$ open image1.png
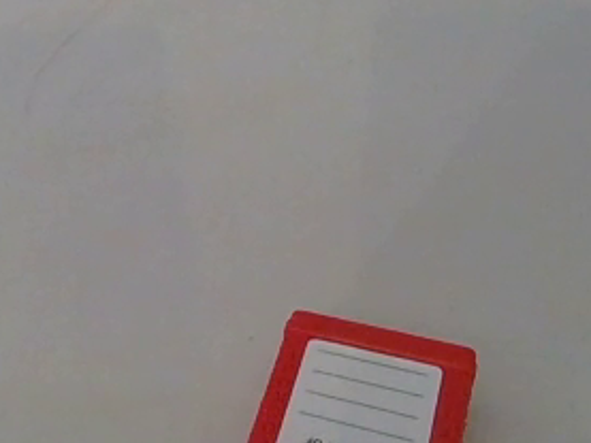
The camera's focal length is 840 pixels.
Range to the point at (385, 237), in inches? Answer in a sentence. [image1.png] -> In camera coordinates, the point at (385, 237) has a depth of 9 inches.
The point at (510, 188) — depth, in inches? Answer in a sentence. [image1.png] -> The distance between the lens and the point at (510, 188) is 9 inches.
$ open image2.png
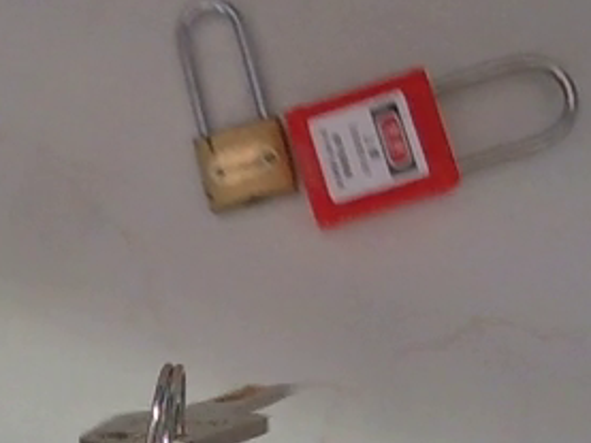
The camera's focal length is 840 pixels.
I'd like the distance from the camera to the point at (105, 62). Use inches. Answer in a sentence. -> The point at (105, 62) lies at roughly 12 inches from the camera.
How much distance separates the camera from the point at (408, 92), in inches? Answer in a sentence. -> The picture puts the point at (408, 92) at a depth of 11 inches.
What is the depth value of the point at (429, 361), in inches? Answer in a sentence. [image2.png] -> The distance from the camera to the point at (429, 361) is 11 inches.
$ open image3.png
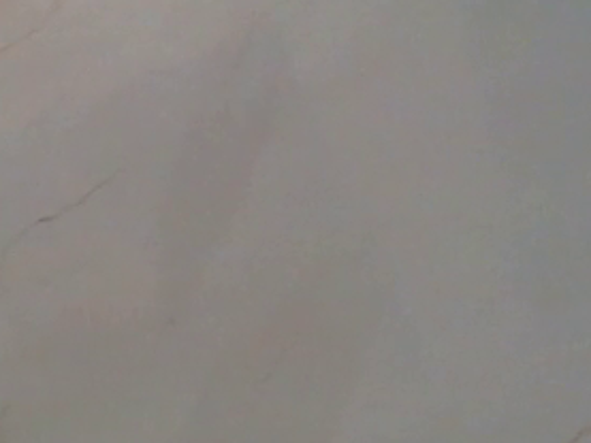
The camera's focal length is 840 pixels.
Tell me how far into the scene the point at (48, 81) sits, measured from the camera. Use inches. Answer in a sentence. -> The range from the camera to the point at (48, 81) is 19 inches.
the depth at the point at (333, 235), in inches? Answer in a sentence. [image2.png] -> The camera is separated from the point at (333, 235) by 11 inches.
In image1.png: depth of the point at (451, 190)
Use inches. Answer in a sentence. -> The camera sees the point at (451, 190) at a depth of 9 inches.
